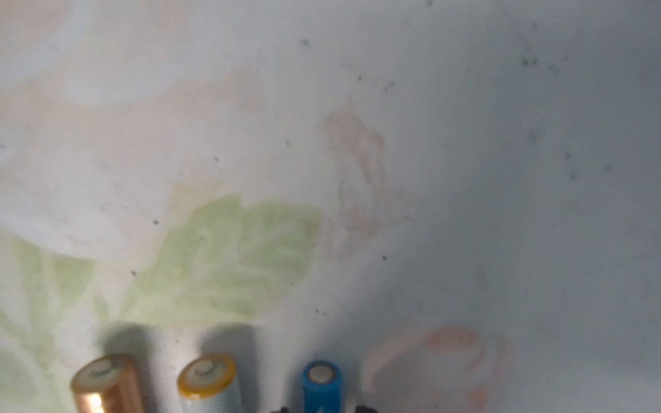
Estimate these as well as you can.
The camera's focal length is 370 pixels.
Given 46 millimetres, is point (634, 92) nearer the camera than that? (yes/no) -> No
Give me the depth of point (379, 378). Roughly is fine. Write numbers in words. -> Ninety-seven millimetres
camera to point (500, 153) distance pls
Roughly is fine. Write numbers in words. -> Eighty-three millimetres
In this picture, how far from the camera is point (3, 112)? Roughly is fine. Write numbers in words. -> Seventy-seven millimetres
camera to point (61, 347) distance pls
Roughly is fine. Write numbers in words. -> Ninety-two millimetres
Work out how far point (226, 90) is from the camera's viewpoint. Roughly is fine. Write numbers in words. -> Seventy-eight millimetres
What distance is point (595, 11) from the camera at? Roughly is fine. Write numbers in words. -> Seventy-six millimetres
